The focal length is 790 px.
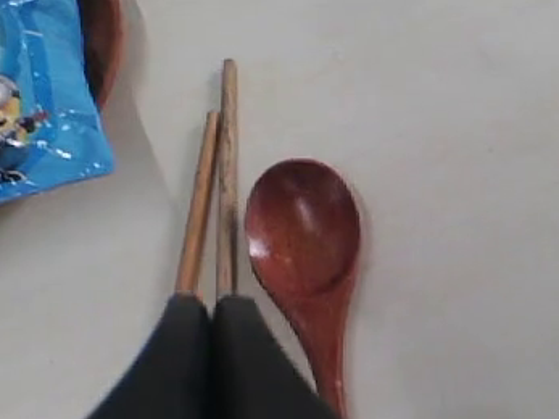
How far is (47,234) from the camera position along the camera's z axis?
1.001ft

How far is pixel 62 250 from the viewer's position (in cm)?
30.1

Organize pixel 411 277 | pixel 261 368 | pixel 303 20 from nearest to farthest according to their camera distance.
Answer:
pixel 261 368, pixel 411 277, pixel 303 20

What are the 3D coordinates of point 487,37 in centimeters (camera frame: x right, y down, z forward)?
(8.2, -6.8, 32.4)

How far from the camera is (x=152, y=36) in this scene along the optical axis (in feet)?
1.125

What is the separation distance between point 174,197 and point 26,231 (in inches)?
2.38

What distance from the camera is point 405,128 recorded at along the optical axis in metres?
0.310

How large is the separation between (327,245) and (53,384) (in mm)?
108

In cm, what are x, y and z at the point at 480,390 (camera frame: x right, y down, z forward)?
(6.3, 5.7, 26.6)

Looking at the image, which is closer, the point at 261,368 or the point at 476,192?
the point at 261,368

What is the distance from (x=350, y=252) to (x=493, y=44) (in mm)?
107

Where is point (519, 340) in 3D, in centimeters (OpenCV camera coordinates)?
(7.6, 4.2, 27.2)

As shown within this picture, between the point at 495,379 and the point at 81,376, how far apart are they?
0.138 metres

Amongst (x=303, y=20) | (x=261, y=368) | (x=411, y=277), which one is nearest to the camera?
(x=261, y=368)

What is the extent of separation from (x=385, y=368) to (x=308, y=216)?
0.188 ft

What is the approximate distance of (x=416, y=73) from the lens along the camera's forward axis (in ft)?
1.051

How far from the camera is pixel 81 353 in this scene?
0.929 ft

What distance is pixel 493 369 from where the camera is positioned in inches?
10.57

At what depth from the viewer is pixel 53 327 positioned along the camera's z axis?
288 mm

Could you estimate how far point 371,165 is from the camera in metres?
0.305

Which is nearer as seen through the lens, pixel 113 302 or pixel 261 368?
pixel 261 368

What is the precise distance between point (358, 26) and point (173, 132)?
0.089 metres

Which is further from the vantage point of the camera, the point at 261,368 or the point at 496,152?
the point at 496,152
